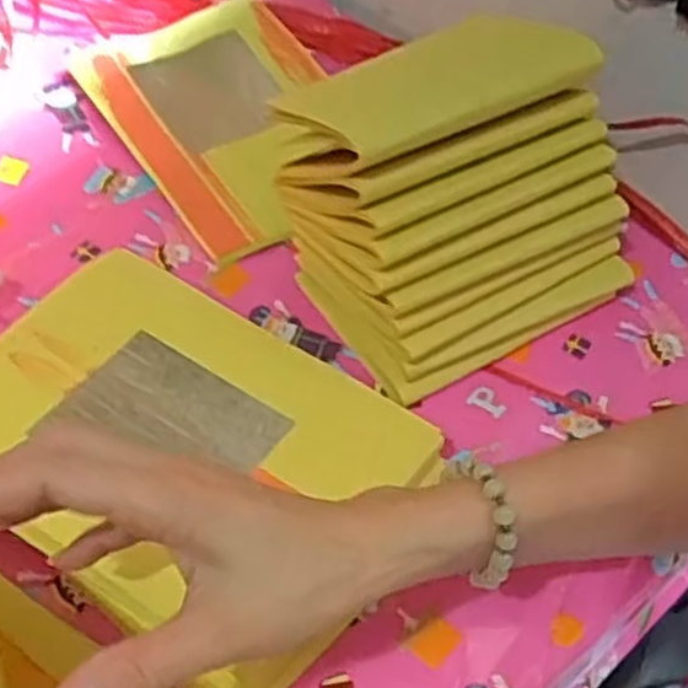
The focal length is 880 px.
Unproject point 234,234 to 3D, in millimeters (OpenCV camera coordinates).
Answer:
(-70, -69, 577)

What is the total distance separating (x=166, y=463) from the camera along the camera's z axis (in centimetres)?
31.5

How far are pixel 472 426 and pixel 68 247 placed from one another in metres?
0.284

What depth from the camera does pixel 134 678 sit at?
270 millimetres

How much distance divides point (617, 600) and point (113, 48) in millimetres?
541

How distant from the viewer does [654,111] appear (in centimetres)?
53.7

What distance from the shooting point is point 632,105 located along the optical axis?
0.544 metres

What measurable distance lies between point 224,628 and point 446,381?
9.72 inches

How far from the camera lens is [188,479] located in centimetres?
30.9

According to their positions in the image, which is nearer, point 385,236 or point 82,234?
point 385,236

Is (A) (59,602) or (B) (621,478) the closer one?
(B) (621,478)

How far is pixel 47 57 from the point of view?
27.50 inches

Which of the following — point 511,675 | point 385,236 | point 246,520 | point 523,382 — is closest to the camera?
point 246,520

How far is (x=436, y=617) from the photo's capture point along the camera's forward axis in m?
0.420

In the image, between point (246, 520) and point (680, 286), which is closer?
point (246, 520)

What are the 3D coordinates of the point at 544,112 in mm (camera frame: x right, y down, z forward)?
(110, -126, 487)

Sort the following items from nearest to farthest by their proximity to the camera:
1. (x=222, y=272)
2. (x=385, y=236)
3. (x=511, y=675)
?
(x=511, y=675) < (x=385, y=236) < (x=222, y=272)

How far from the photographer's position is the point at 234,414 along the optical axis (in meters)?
0.464

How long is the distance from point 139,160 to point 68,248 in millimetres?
90

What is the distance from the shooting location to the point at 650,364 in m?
0.518

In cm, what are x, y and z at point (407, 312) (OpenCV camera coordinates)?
(3.4, -1.6, 47.5)

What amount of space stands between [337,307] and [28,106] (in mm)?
301

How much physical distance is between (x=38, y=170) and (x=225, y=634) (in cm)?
43.7
